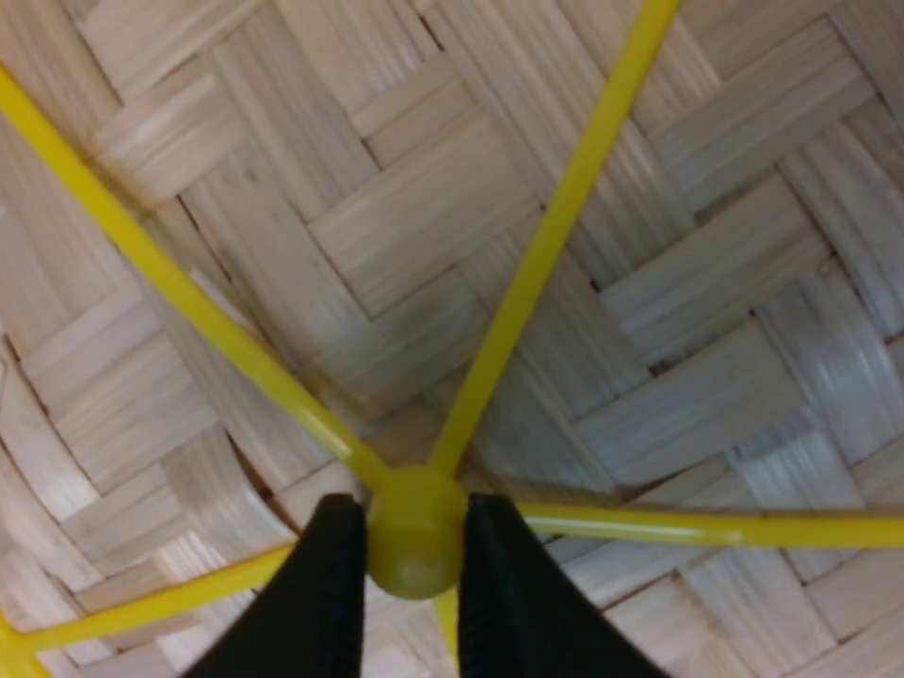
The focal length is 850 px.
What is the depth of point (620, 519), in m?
0.131
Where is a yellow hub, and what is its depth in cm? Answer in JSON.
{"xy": [419, 502], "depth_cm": 11.3}
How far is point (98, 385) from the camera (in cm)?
13.7
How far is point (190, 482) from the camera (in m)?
0.138
